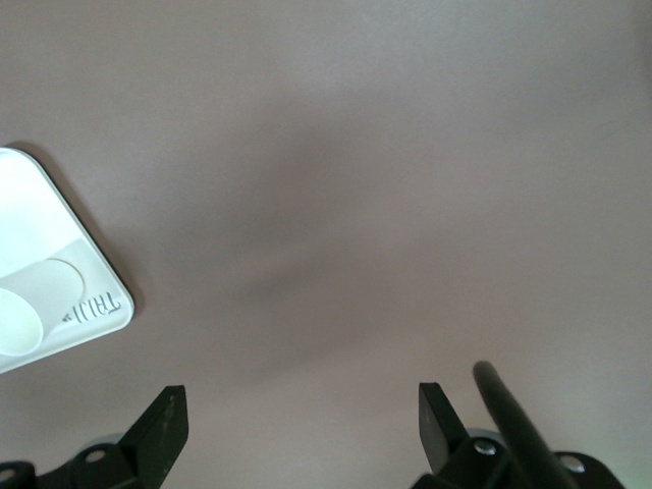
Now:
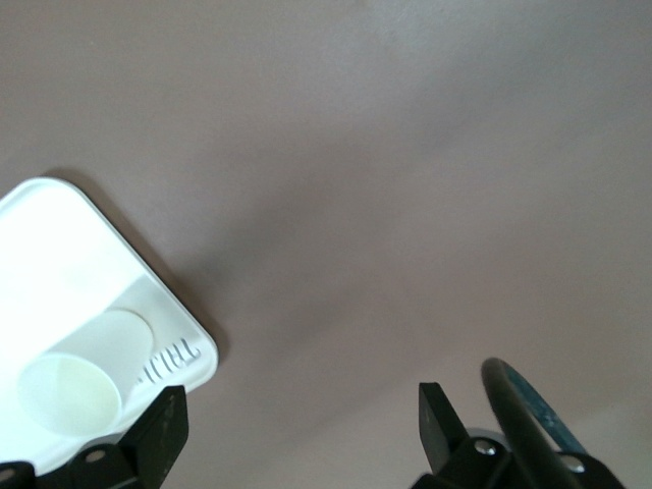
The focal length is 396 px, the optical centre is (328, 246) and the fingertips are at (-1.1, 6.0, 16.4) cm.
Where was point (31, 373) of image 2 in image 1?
out of view
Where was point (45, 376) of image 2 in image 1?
out of view
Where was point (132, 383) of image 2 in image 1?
[59, 319]
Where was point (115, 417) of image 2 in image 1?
[37, 343]
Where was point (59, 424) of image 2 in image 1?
out of view
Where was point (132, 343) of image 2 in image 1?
[64, 289]
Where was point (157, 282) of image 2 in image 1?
[91, 246]
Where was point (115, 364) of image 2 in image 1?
[45, 303]
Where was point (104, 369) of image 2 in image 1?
[33, 305]
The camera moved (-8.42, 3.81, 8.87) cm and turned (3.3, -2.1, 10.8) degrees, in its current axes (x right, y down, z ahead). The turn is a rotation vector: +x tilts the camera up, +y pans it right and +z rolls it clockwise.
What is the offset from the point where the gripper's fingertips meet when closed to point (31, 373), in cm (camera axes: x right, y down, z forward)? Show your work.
In image 1: out of view, so can't triangulate
Depth by eye ≈ 27.8 cm
Right of the camera ≈ -21.2 cm
Down from the camera ≈ 9.1 cm
From the fingertips = (right, down, depth) - fingertips = (-21.2, 9.1, 27.8) - (-1.1, 6.0, 16.4) = (-20.1, 3.1, 11.4) cm
Would the fingertips close on that exact spot? no
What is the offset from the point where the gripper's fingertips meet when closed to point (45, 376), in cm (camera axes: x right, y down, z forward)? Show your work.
In image 1: out of view, so can't triangulate
Depth by eye ≈ 29.1 cm
Right of the camera ≈ -21.1 cm
Down from the camera ≈ 9.7 cm
From the fingertips = (right, down, depth) - fingertips = (-21.1, 9.7, 29.1) - (-1.1, 6.0, 16.4) = (-20.0, 3.7, 12.7) cm
Would the fingertips close on that exact spot? no
